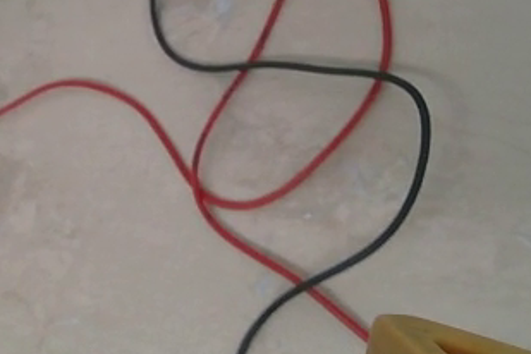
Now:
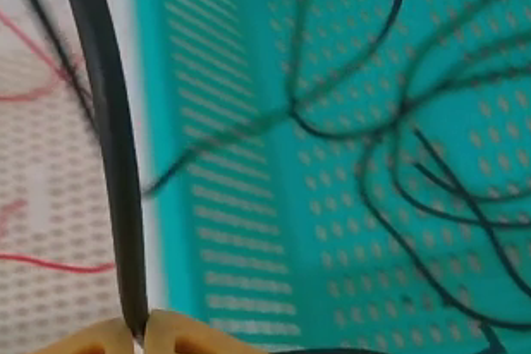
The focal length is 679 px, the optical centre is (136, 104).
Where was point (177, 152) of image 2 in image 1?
out of view
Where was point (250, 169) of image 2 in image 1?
out of view
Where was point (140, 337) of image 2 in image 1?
on the gripper
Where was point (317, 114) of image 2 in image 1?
out of view
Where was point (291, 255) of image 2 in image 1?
out of view
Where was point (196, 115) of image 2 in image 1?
out of view
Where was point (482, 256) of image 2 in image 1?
out of view
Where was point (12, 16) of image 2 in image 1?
out of view
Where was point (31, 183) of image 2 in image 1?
out of view
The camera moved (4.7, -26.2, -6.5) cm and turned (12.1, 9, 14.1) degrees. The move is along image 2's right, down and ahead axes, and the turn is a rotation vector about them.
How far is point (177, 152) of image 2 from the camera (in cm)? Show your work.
Same point in image 1: out of view, so can't triangulate
Depth by eye ~ 32.7 cm
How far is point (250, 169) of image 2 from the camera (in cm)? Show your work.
Same point in image 1: out of view, so can't triangulate
Depth by eye ~ 37.8 cm
